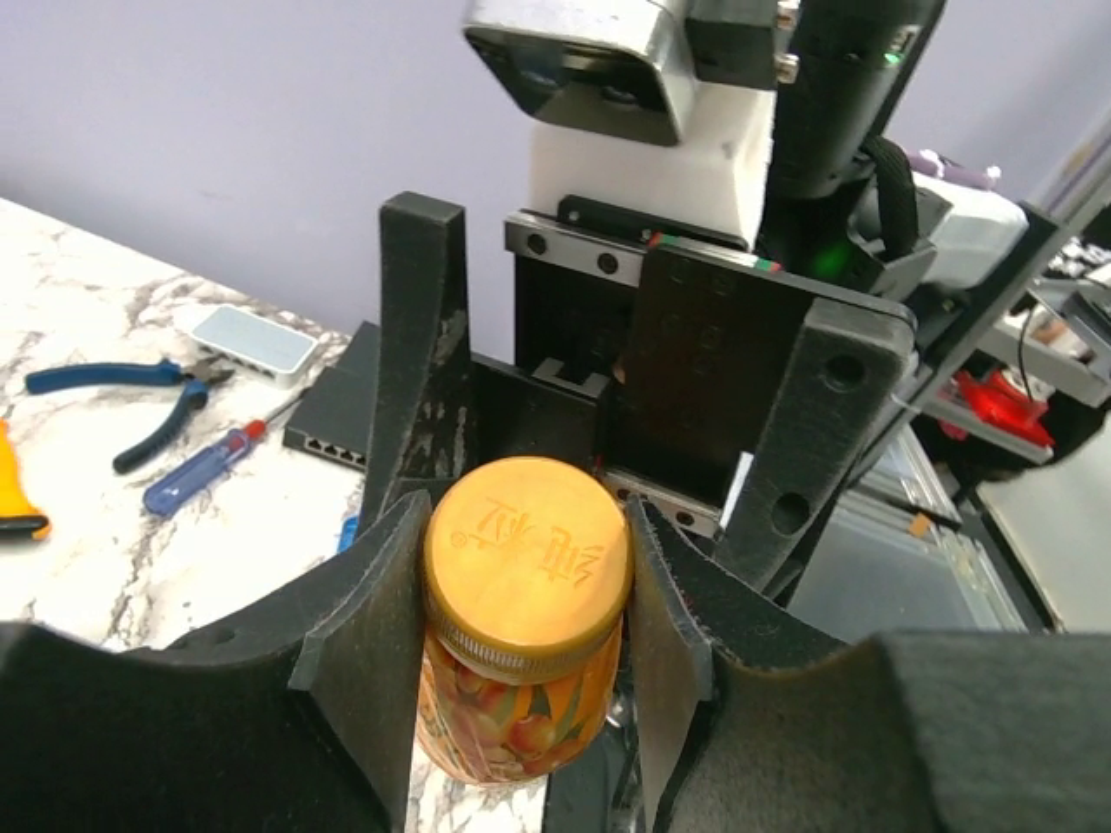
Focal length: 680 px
How broad is the bottle located at column 526, row 538? In centimeters, please.
Answer:
3.5 centimetres
how long is the thing, the bottle located at column 526, row 538
In centimeters, please.
Answer:
6.8 centimetres
distance from camera to the bottle located at column 526, row 538? In centimeters, please.
Answer:
12.5 centimetres
